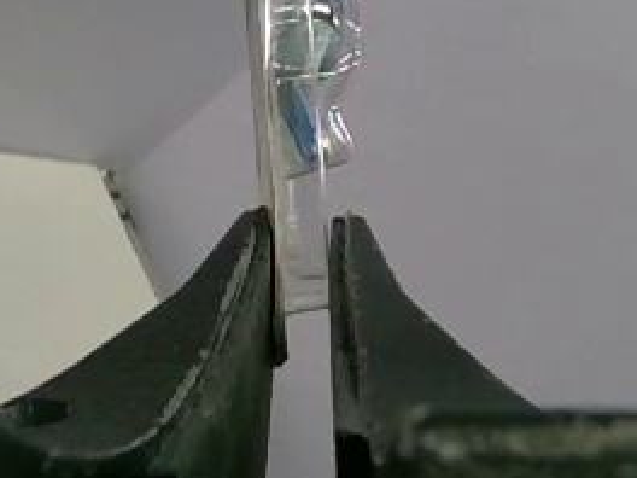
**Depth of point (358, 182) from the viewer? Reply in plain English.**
38.8 in or so.

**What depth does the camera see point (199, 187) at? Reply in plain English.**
Looks like 42.6 in.

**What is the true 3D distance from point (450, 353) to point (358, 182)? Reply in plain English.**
That's roughly 35.4 in.

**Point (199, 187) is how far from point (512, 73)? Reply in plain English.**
Roughly 15.0 in in a straight line.

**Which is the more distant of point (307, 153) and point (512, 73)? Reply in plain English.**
I think point (512, 73).

